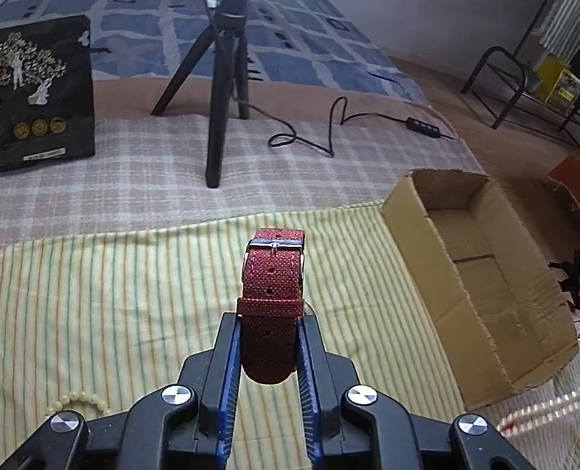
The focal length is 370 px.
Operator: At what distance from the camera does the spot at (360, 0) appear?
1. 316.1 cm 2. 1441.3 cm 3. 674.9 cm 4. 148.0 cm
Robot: 4
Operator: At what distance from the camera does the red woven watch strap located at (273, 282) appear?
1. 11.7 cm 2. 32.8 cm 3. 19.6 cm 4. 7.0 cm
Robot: 1
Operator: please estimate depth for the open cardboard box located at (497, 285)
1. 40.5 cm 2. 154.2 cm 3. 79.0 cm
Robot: 1
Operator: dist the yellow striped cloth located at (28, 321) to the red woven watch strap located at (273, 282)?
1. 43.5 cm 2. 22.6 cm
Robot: 2
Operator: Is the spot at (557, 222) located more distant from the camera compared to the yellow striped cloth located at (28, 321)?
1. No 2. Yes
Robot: 2
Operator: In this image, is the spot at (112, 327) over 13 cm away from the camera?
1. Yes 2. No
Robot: 1
